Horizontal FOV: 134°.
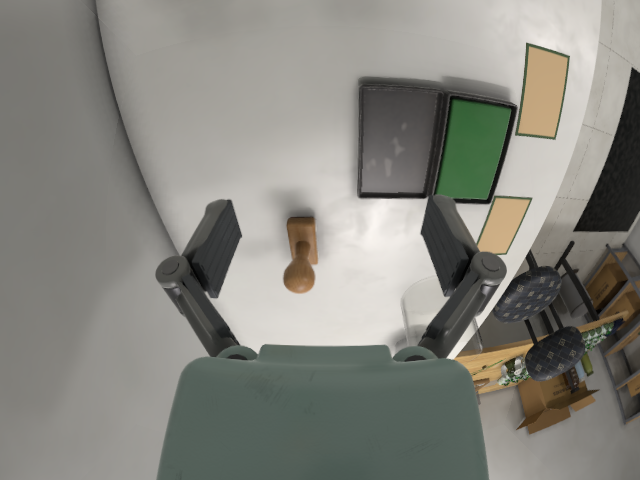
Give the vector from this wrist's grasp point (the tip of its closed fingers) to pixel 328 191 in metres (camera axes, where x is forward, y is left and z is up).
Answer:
(0.132, -0.003, 0.035)

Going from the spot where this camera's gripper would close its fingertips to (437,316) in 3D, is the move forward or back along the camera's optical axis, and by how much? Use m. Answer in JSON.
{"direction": "back", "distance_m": 0.060}

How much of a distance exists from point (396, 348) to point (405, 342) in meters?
0.024

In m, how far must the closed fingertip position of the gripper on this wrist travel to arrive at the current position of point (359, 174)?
0.122

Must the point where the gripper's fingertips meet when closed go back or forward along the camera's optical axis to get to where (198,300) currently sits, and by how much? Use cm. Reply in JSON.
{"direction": "back", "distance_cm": 5.1}

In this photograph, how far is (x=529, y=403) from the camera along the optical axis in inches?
48.45

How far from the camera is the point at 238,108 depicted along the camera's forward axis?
0.212 m

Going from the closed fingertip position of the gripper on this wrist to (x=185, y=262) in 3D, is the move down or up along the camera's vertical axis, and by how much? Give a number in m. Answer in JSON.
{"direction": "down", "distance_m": 0.022}

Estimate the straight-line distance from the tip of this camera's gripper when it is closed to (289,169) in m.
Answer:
0.133

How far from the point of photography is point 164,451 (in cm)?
3.8

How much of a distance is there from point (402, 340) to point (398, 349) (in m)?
0.019

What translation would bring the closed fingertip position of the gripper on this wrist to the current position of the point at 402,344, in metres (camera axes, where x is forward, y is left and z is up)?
(0.327, -0.147, -0.206)

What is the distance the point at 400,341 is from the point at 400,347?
0.044 feet

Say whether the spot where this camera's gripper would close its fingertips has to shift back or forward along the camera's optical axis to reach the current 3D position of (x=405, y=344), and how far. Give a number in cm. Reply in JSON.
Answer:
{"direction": "forward", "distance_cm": 32.2}

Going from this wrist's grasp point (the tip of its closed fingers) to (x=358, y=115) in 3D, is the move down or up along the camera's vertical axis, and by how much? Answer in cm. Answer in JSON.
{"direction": "up", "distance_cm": 9.3}

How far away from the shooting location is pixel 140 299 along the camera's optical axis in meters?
0.255

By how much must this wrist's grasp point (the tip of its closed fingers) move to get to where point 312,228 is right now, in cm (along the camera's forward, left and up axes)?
(14.3, 1.3, -0.1)

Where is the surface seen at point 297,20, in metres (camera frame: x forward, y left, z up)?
(0.161, 0.017, 0.168)

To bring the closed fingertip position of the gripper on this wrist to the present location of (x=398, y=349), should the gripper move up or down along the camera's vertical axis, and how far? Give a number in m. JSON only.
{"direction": "down", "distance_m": 0.216}

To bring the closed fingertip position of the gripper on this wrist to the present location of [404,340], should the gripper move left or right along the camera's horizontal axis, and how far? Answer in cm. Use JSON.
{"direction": "right", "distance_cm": 15.2}
